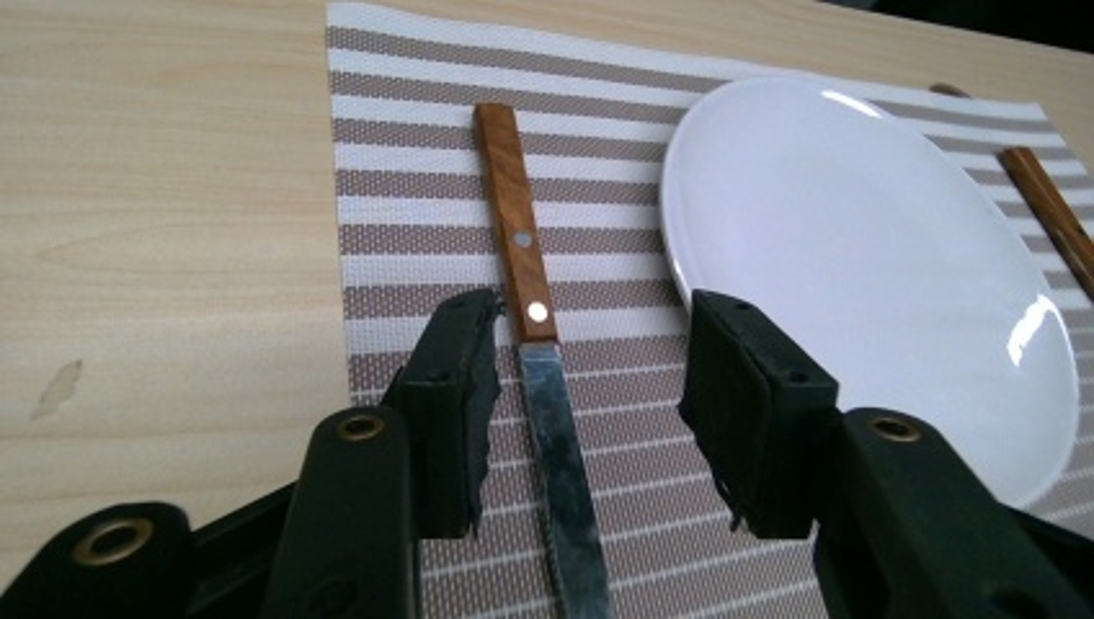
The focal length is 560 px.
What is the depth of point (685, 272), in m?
0.193
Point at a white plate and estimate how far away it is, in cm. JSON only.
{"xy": [829, 223], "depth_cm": 25.0}
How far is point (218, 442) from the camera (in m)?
0.144
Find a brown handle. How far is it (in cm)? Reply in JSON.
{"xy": [496, 119], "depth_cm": 20.9}
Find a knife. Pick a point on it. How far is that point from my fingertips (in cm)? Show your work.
Where the fingertips would meet: pixel (594, 346), depth ≈ 11.4 cm
Knife: pixel (579, 573), depth ≈ 15.3 cm
Ahead = object depth - fingertip depth = 15.3 - 11.4 = 3.9 cm
Right of the fingertips ≈ -0.1 cm
Down from the fingertips ≈ 6.5 cm
Straight-line distance = sqrt(ahead^2 + right^2 + down^2) = sqrt(3.9^2 + (-0.1)^2 + 6.5^2) = 7.6 cm
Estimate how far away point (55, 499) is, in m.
0.129
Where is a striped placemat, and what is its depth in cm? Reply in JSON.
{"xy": [602, 96], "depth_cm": 24.7}
